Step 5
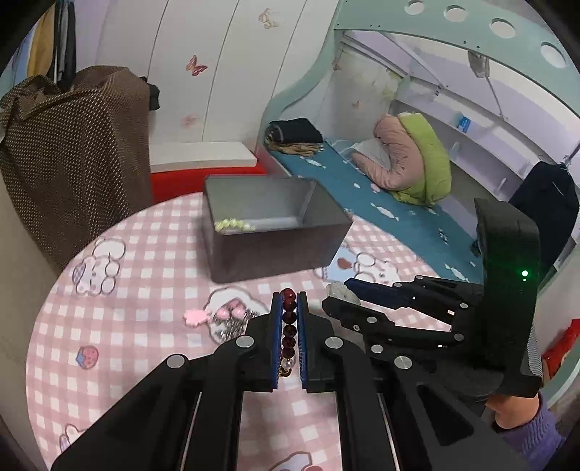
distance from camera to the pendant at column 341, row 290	196 mm
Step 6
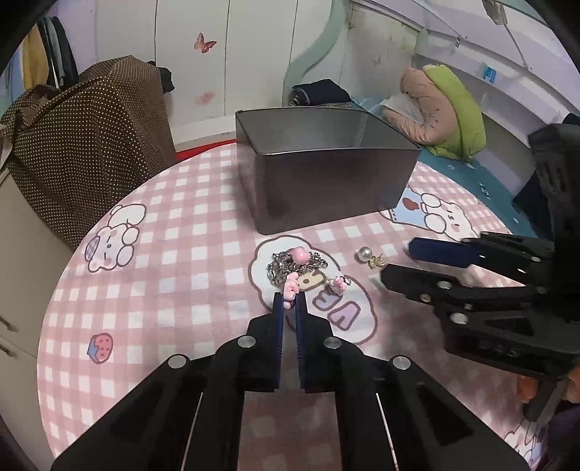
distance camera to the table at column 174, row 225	172 mm
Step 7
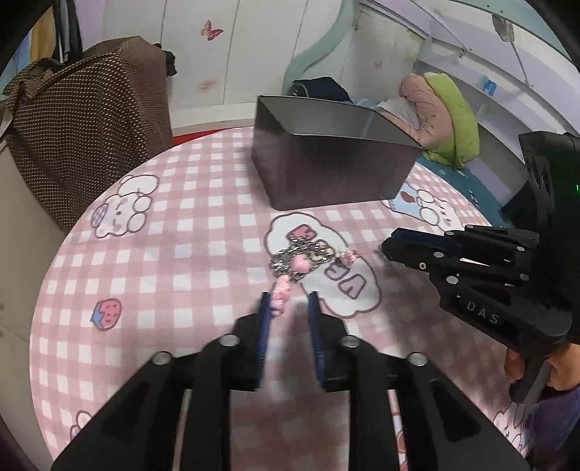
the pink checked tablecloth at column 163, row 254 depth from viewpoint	139 mm
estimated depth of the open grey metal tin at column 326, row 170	164 mm
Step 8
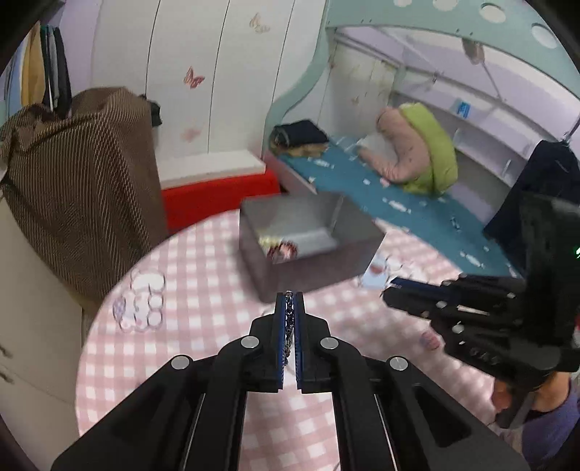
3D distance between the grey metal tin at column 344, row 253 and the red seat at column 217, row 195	1075 mm
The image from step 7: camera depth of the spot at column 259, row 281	141 mm
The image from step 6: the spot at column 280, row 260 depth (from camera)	158 mm
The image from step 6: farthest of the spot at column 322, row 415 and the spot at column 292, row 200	the spot at column 292, row 200
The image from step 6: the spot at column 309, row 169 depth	138 mm
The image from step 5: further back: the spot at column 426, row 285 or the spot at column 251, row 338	the spot at column 426, row 285
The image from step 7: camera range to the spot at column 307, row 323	129 mm
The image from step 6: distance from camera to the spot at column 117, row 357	97 mm
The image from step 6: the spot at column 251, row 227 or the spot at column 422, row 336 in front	the spot at column 422, row 336
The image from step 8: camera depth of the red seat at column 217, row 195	1158 mm
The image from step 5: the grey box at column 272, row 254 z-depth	212 mm
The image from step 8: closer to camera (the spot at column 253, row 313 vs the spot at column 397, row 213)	the spot at column 253, row 313
